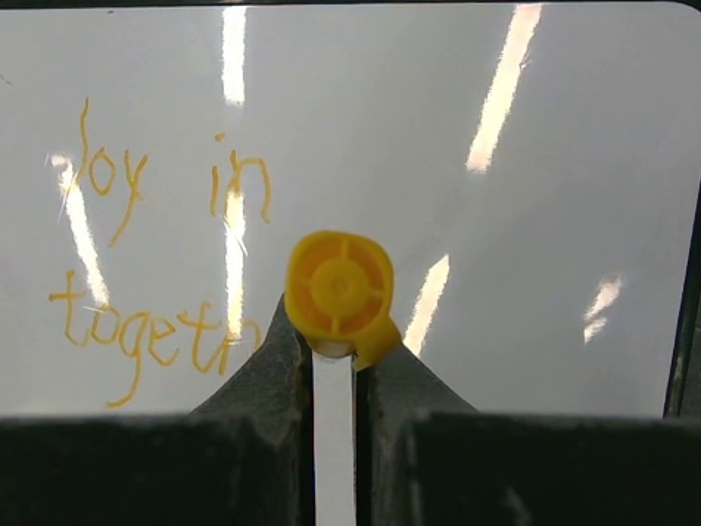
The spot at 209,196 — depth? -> It's about 28.3 centimetres away.
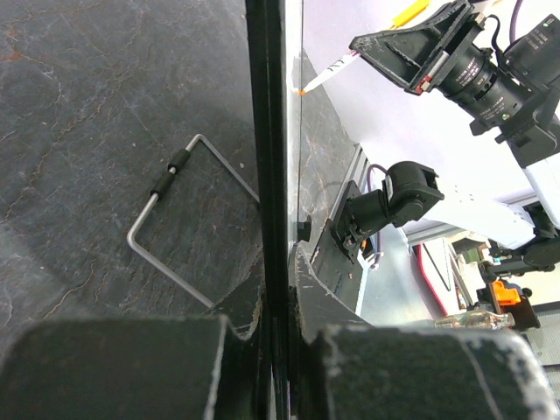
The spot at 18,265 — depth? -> It's about 17.7 centimetres away.
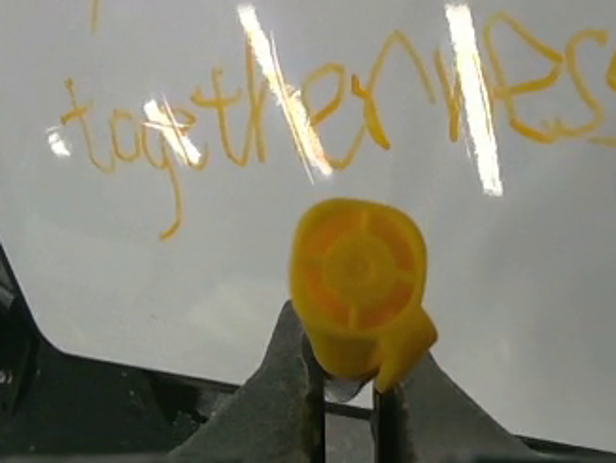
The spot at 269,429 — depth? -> It's about 9.5 centimetres away.
